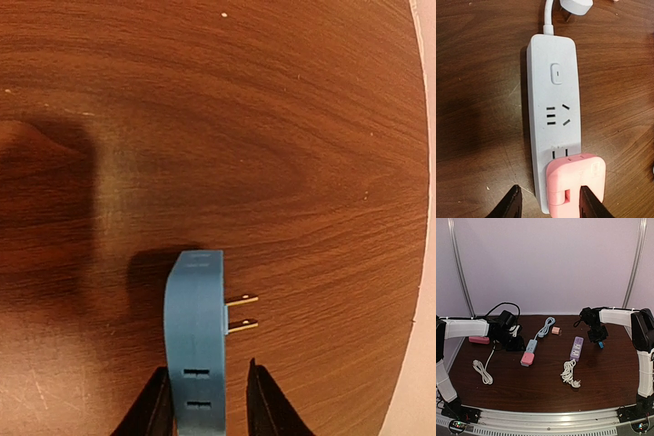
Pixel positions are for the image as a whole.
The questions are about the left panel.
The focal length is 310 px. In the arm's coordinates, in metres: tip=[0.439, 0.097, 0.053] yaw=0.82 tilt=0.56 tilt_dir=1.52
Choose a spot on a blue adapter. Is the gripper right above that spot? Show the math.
Blue adapter: pixel (196, 335)
Where the gripper would land: (210, 380)
Gap right in the image ≈ -0.006 m
Gap up in the image ≈ 0.021 m
Image right, in the arm's axes = (cos(yaw), sin(yaw)) = (cos(0.82), sin(0.82)) = (0.682, 0.731)
Image up, in the arm's axes = (-sin(yaw), cos(yaw)) = (-0.731, 0.682)
Move = gap right * image right + gap up * image up = -0.006 * (0.682, 0.731) + 0.021 * (-0.731, 0.682) = (-0.019, 0.010) m
Goal = tip + move = (0.439, 0.097) + (-0.019, 0.010) = (0.420, 0.107) m
Distance to move = sqrt((-0.019)^2 + 0.010^2) = 0.021 m
Lined up (within 0.02 m)? 0.021 >= 0.02, so no
